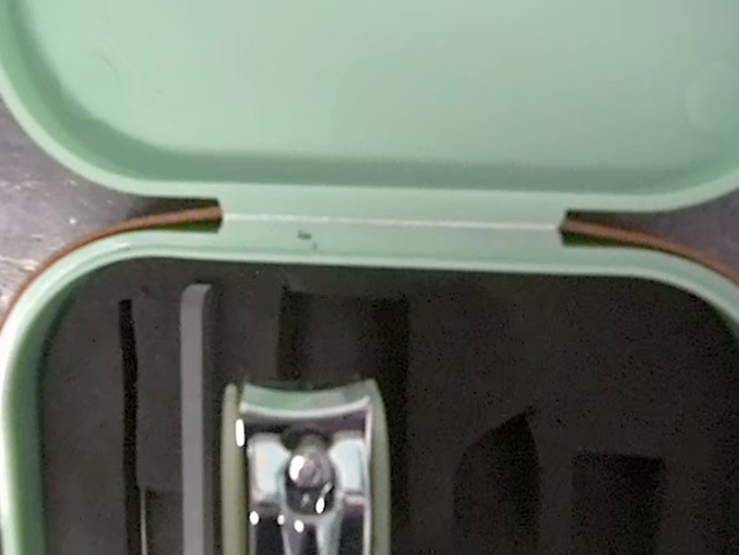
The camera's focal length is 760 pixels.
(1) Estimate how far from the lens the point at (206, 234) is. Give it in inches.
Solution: 4.1
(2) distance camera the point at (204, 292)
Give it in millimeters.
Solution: 106
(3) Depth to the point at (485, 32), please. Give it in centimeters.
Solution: 10.6
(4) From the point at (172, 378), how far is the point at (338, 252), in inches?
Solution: 1.2
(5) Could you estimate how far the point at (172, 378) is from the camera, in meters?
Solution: 0.110
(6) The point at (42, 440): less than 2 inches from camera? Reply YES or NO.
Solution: NO
